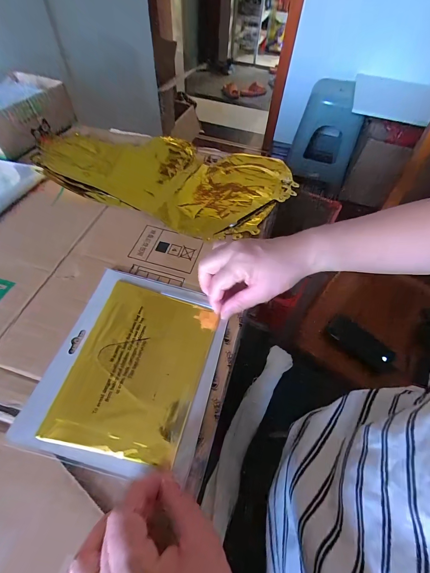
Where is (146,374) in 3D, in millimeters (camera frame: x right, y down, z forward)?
(-69, 90, 267)

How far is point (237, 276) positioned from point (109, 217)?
238 millimetres

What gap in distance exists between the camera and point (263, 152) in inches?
81.24

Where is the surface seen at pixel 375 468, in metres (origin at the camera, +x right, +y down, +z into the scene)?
(0.132, 0.150, 0.216)

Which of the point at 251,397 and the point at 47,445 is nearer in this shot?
the point at 47,445

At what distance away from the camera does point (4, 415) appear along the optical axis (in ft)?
0.805

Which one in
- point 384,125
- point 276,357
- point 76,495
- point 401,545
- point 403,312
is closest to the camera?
point 401,545

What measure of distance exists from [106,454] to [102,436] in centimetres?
1.6

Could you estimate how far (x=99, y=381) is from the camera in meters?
0.258

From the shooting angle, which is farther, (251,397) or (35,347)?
(251,397)

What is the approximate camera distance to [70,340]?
0.933ft

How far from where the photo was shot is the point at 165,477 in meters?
0.208

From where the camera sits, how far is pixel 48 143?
48.5cm

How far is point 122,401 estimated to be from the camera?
9.87 inches

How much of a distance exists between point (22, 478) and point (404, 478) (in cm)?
29.4

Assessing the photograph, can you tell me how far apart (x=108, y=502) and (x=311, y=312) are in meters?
0.568

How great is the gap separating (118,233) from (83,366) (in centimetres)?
19.4

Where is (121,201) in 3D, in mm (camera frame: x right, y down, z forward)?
(-148, -135, 416)

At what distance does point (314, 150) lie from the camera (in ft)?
5.680

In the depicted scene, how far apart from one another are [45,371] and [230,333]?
19.7 centimetres

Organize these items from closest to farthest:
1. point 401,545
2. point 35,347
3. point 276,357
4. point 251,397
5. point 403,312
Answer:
point 401,545 → point 35,347 → point 251,397 → point 276,357 → point 403,312

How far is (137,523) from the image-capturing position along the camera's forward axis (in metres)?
0.171

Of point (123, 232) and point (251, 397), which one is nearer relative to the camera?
point (123, 232)
